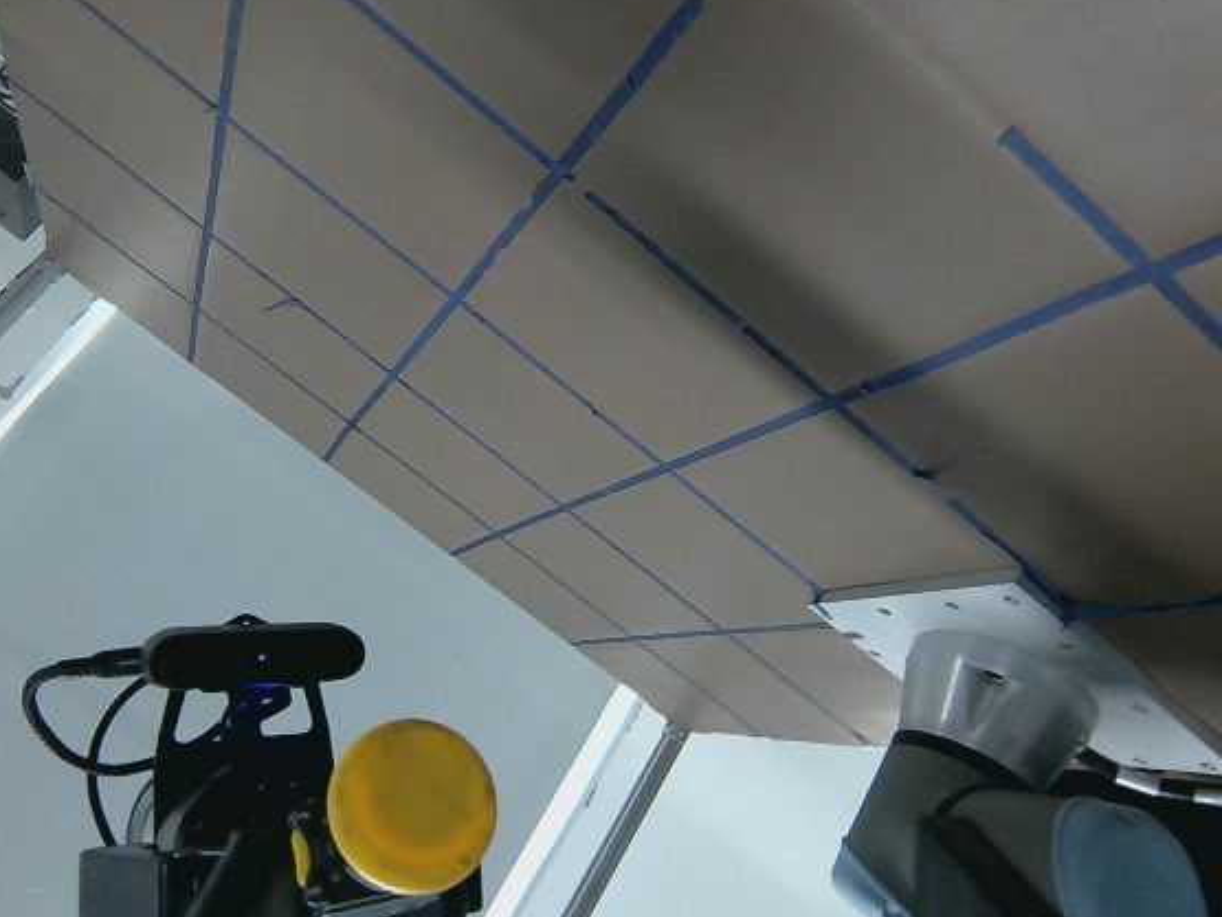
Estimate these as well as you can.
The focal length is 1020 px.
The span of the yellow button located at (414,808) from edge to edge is 0.039m.
